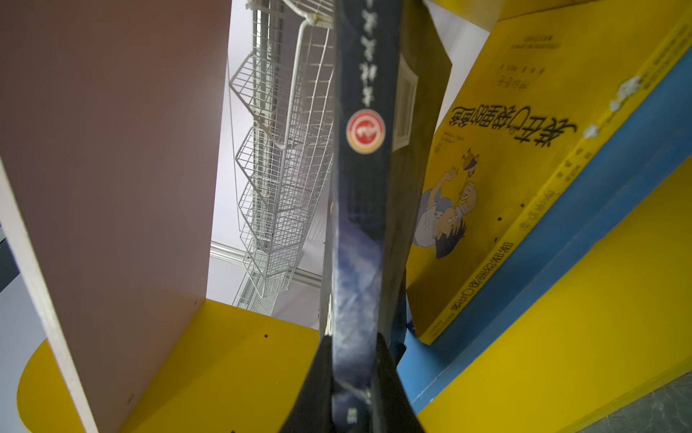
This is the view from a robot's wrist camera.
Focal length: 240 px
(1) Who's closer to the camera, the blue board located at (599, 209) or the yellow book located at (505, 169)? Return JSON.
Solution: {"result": "blue board"}
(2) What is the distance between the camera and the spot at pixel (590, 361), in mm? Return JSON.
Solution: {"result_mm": 197}
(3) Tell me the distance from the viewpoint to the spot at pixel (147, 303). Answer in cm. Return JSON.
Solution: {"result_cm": 25}
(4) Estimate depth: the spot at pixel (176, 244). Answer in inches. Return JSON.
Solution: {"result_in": 11}
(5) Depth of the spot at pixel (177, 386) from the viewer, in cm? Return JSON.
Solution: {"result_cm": 32}
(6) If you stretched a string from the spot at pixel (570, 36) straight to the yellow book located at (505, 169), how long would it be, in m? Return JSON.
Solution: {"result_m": 0.07}
